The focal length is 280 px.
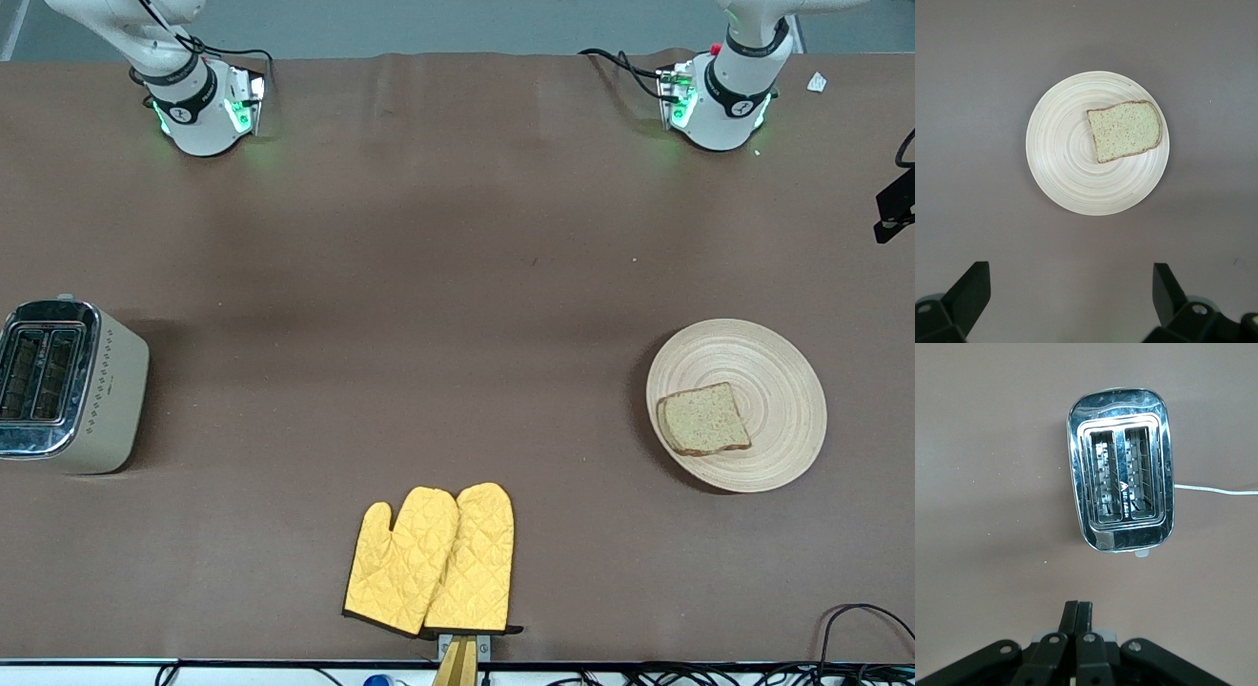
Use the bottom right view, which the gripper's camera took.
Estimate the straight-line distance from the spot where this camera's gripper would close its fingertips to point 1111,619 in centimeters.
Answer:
54.9

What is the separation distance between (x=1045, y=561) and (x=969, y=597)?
209 mm

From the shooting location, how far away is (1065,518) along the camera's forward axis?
62.2 cm

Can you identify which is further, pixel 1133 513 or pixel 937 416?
pixel 937 416

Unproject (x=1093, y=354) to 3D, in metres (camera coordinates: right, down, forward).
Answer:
(0.015, -0.319, 0.547)

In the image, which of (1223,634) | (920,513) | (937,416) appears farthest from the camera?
(1223,634)

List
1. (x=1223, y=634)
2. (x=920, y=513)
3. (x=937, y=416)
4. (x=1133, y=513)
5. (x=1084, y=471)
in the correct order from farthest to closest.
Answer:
(x=1223, y=634) → (x=920, y=513) → (x=937, y=416) → (x=1133, y=513) → (x=1084, y=471)

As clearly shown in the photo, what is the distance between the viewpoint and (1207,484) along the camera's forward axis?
594mm

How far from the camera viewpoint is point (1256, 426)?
56.4 centimetres

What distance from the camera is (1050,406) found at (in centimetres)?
57.1

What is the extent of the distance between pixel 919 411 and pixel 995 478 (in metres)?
0.204

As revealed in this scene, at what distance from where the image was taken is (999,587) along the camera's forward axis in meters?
0.664

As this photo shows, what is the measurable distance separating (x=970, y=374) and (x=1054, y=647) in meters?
0.604

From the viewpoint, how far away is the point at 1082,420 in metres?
0.402

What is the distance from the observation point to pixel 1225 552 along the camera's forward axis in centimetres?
62.6

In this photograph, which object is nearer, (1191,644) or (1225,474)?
(1225,474)

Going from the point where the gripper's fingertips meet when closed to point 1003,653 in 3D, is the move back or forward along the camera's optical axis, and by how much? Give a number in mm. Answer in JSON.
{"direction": "back", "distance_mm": 57}

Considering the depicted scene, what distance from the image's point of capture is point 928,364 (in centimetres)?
56.3

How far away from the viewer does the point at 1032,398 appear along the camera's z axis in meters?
0.569

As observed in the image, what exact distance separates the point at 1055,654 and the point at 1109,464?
418 millimetres

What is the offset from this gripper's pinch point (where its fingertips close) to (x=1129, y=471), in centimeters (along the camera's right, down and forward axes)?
(8.5, -13.9, 34.8)

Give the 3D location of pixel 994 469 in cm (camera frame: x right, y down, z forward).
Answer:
(-19.9, -9.6, 60.4)

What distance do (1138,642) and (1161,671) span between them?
0.017 m

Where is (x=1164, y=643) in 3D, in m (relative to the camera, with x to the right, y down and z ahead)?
(0.195, 0.324, 0.683)

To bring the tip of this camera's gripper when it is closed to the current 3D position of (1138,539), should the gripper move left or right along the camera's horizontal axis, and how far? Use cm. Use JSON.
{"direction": "right", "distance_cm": 8.7}

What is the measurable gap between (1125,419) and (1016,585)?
46.1 centimetres

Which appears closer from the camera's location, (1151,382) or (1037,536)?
(1151,382)
